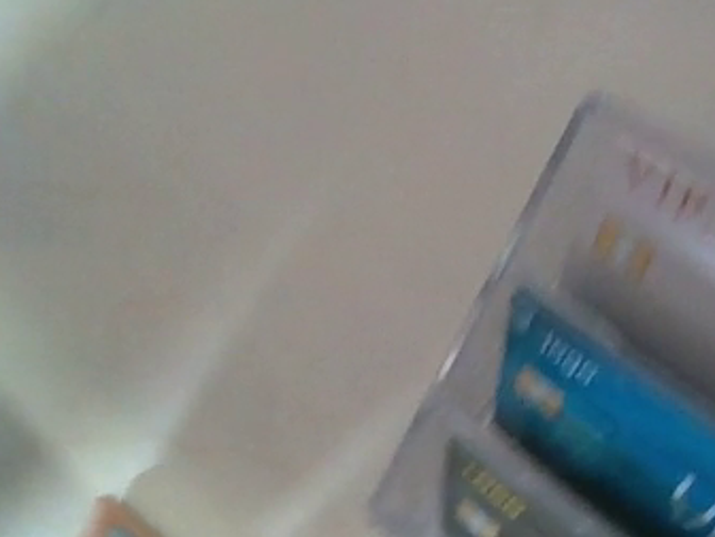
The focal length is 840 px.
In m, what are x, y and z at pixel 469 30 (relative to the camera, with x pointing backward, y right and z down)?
(-0.227, 0.030, -0.062)

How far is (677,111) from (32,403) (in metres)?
0.25

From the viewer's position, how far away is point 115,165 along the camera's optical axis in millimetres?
299

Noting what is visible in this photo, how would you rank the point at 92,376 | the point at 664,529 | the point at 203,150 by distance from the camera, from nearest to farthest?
the point at 664,529, the point at 203,150, the point at 92,376

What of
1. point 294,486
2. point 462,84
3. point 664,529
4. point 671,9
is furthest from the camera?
point 294,486

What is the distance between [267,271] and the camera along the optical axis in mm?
260

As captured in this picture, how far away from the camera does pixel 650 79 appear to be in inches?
7.85

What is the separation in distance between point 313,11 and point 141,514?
17.1 centimetres

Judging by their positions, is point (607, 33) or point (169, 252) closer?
point (607, 33)

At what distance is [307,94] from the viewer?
0.26 meters

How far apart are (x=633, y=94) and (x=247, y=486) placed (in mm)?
159

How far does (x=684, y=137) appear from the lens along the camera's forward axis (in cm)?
19.4

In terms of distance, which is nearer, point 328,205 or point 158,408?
point 328,205

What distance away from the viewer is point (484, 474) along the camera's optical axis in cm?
17.0

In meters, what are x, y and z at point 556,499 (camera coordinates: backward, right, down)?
(-0.160, 0.039, 0.046)

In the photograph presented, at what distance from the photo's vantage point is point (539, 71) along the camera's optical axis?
215 millimetres

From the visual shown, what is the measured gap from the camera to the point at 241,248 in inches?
10.46

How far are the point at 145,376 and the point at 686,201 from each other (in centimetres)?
20.0

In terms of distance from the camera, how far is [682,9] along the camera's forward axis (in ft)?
0.65

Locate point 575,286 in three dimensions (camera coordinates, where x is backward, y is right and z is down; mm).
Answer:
(-164, 43, 4)

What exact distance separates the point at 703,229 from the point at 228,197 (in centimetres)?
16.5

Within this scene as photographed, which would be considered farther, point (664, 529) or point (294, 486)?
point (294, 486)

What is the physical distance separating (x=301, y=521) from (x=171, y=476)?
2.13 inches
